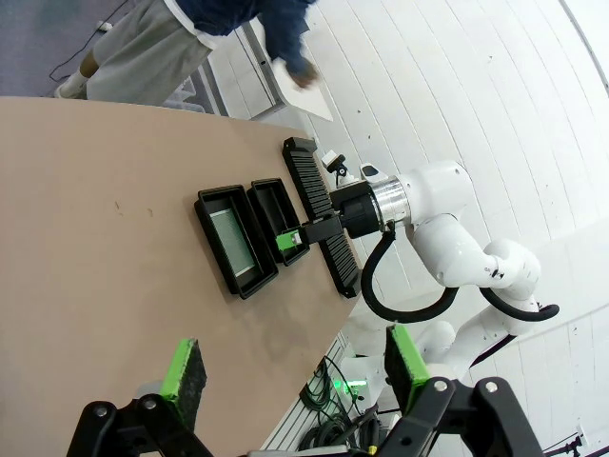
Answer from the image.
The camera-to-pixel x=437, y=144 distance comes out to 1.94m.
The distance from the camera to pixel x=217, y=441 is 0.41m.
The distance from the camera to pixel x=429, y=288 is 2.03m.
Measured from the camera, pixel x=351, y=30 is 2.00m away.
